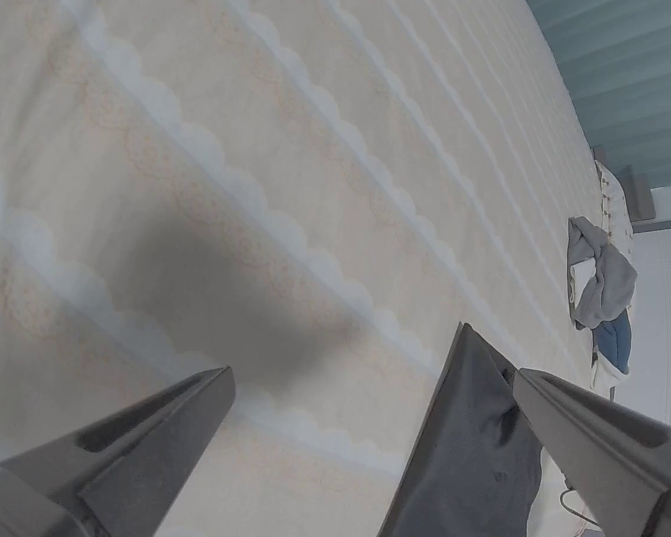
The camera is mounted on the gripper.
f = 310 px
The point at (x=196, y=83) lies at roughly 122 mm from the camera.
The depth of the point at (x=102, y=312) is 102 mm.
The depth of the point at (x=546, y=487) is 424 mm.
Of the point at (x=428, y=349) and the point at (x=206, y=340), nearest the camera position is the point at (x=206, y=340).
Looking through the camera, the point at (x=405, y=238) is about 206 mm away.
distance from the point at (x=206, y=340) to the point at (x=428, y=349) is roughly 155 mm
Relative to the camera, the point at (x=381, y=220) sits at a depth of 193 mm.
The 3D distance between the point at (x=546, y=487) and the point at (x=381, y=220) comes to 615 mm.
